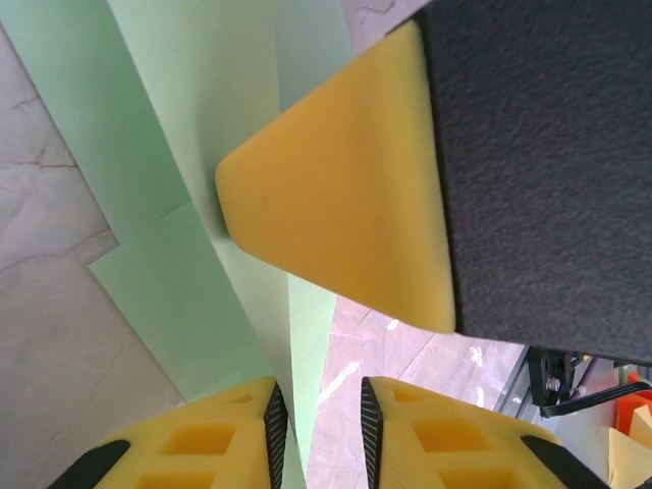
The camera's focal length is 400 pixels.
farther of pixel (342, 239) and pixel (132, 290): pixel (132, 290)
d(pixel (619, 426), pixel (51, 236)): 85.9 centimetres
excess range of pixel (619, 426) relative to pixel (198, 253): 56.1 centimetres
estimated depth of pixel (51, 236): 7.7 centimetres
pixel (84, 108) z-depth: 8.0 centimetres
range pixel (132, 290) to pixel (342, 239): 5.8 centimetres
